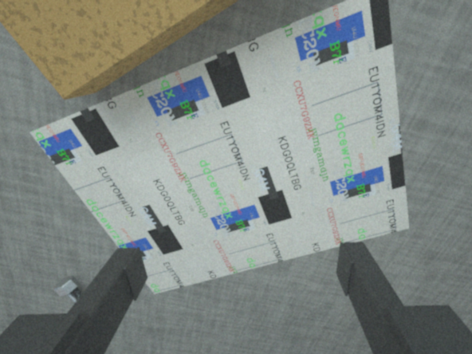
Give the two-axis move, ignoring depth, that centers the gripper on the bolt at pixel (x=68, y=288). left 20.0 cm, down 13.0 cm
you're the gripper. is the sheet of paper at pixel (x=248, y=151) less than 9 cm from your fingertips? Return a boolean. false
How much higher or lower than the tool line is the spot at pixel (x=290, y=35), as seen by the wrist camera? up 11.3 cm
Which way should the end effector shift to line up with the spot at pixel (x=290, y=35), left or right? right
